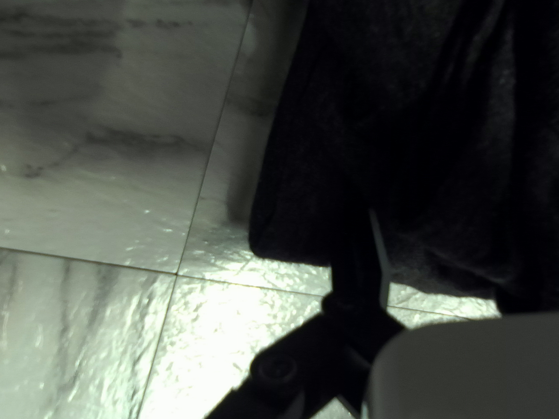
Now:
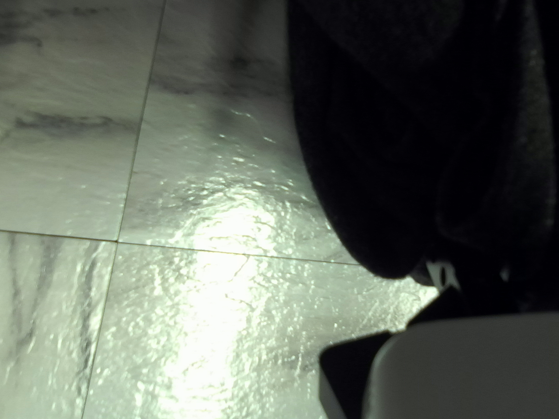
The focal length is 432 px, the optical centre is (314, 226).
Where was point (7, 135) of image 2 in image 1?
[75, 150]
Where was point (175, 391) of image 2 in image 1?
out of view
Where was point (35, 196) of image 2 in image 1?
[97, 219]
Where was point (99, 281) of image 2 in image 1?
[154, 319]
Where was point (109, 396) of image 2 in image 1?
out of view
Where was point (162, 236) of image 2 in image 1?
[223, 270]
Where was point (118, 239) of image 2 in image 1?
[177, 272]
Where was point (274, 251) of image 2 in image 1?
hidden
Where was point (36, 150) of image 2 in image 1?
[103, 168]
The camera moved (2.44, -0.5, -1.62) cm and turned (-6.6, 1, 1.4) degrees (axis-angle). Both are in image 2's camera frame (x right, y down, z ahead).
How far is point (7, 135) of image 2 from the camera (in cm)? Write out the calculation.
Same point in image 1: (75, 150)
Lens distortion: small
With the camera's turn undone = (75, 150) rotated by (6.6, -1, -1.4) degrees = (56, 103)
Parallax in x = 56 - 7 = 49 px
Pixels from centre = 56 - 314 = -258 px
Depth = (focal length * move right - pixels from centre * move ahead) / parallax = (432 * 2.44 - (-258) * (-1.62)) / 49 = (1054.08 - 417.96) / 49 = 636.12 / 49 = 13.0 cm
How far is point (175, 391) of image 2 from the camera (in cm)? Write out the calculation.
Same point in image 1: out of view, so can't triangulate
Estimated depth ~ 18.6 cm
